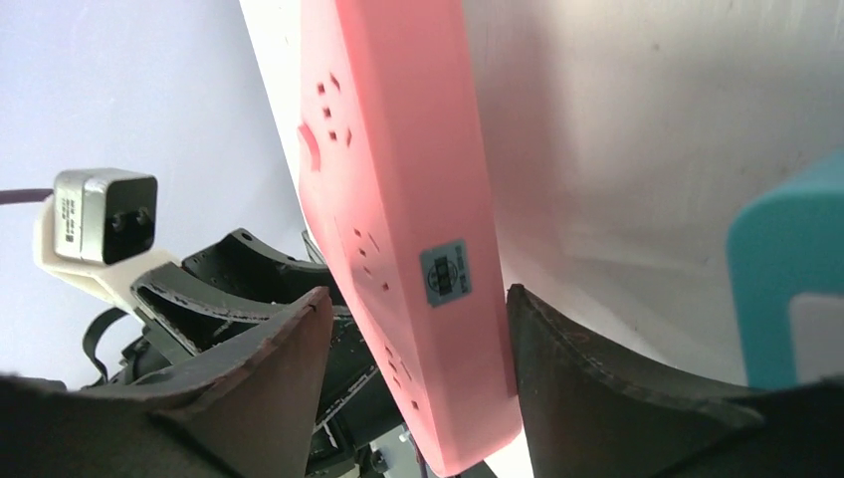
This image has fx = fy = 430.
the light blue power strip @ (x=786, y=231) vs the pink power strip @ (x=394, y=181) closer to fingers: the pink power strip
